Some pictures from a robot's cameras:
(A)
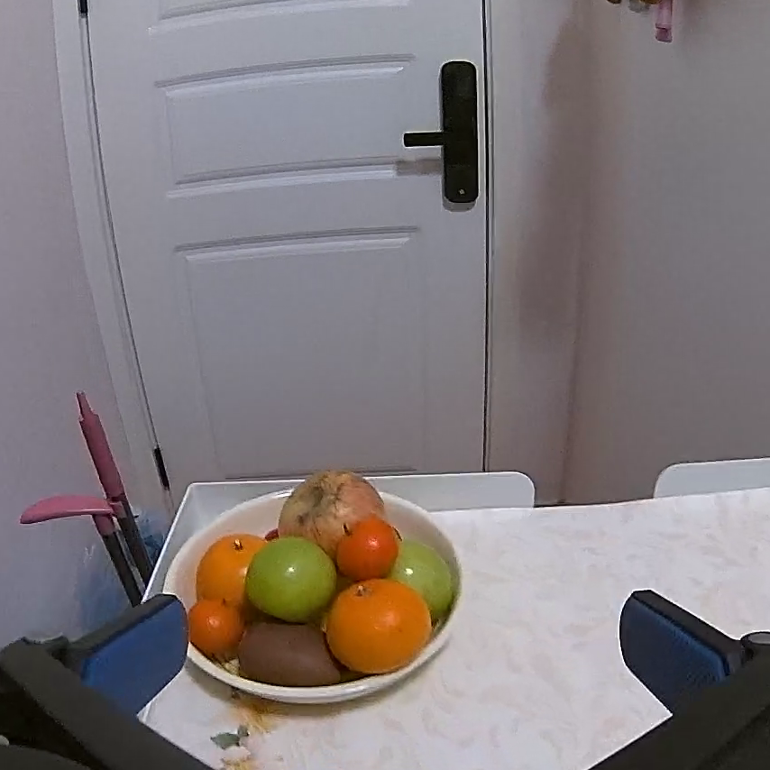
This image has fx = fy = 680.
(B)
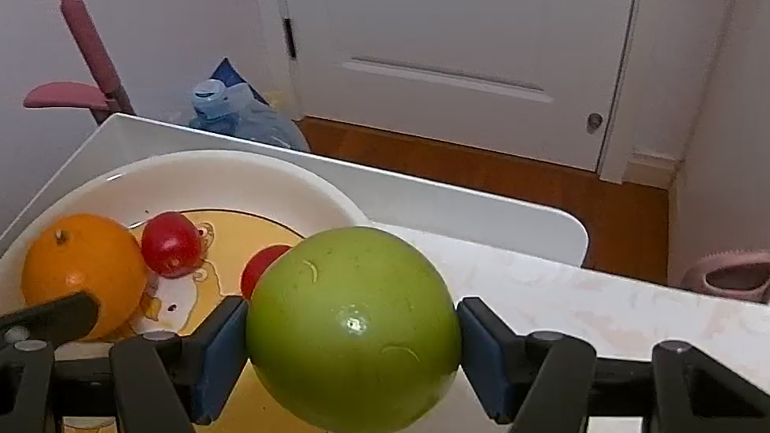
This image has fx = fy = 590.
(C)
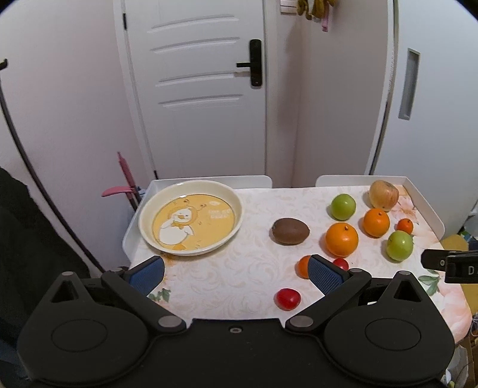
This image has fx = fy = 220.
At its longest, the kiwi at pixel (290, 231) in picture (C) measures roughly 6.8 cm.
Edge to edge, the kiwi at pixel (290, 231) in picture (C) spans 4.7 cm.
